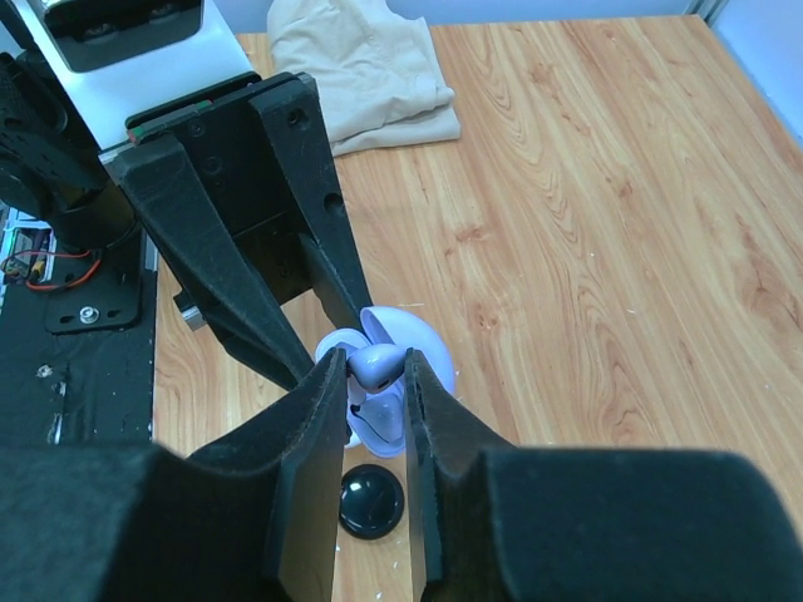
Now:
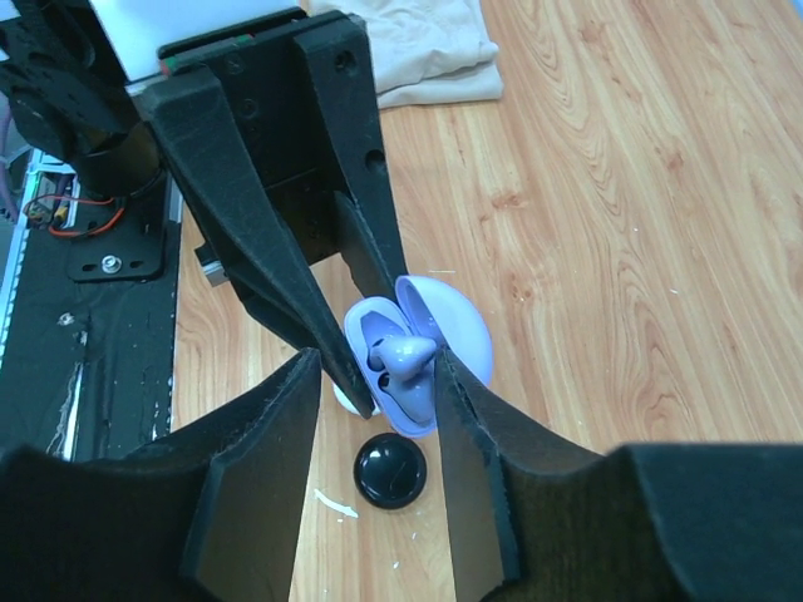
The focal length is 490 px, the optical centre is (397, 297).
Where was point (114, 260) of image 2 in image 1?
[92, 310]
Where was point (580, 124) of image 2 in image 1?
[535, 159]
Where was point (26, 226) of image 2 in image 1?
[4, 282]
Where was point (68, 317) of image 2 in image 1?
[46, 369]
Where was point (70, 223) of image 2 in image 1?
[48, 277]
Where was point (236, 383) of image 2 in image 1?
[215, 423]
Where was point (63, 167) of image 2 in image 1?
[39, 223]
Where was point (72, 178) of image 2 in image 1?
[48, 233]
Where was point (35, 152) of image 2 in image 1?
[11, 210]
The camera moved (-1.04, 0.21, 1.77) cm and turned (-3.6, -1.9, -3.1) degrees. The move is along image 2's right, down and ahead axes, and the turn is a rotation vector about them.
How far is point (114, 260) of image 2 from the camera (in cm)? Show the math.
Same point in image 1: (92, 310)
Lens distortion: small
Corrected for the turn = (92, 310) rotated by (3.6, 1.9, 3.1) degrees = (114, 263)
Disparity in y = 263 − 260 = 3 px, too small to triangulate
Depth by eye ≈ 37.1 cm
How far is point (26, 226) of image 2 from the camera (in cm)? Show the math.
Same point in image 1: (4, 282)
Lens distortion: small
Corrected for the turn = (4, 282) rotated by (3.6, 1.9, 3.1) degrees = (30, 231)
Disparity in y = 231 − 226 = 5 px, too small to triangulate
Depth by eye ≈ 39.1 cm
